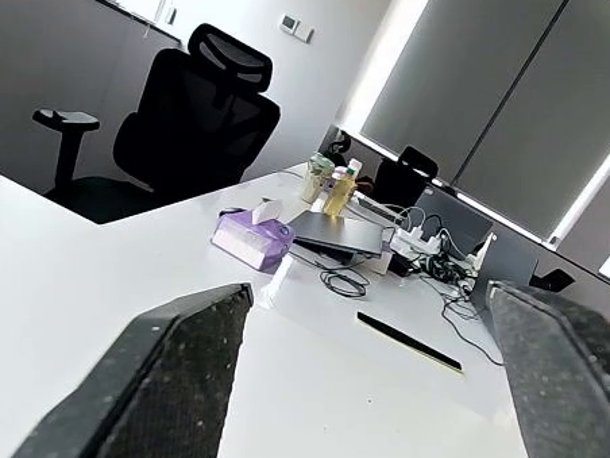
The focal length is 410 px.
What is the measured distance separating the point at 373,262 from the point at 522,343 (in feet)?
2.987

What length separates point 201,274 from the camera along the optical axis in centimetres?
58.9

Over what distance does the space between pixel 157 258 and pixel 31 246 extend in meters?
0.135

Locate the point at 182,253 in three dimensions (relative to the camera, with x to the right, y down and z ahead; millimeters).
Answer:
(-174, 37, 621)

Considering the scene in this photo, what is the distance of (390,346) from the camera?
0.653m

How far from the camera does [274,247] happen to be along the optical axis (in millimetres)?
694

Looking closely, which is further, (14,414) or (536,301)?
(14,414)

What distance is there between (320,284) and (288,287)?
9.5 centimetres

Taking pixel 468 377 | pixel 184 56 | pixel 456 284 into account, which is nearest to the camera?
pixel 468 377

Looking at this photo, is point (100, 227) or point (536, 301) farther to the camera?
point (100, 227)

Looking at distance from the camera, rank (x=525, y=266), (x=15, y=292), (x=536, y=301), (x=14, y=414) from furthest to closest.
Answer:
(x=525, y=266)
(x=15, y=292)
(x=14, y=414)
(x=536, y=301)

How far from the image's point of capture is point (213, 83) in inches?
66.81

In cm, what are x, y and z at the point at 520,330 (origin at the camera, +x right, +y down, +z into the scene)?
(4.3, 2.0, 7.6)

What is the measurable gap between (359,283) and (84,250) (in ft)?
1.690

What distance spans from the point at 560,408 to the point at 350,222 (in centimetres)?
106.3

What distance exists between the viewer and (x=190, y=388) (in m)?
0.072

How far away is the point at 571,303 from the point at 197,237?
0.670 meters

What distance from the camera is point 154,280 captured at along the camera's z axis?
520 mm

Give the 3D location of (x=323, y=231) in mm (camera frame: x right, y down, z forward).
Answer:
(44, 7, 961)

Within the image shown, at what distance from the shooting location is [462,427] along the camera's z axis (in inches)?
20.36

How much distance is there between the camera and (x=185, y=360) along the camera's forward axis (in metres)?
0.072

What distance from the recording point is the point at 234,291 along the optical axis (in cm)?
9.6
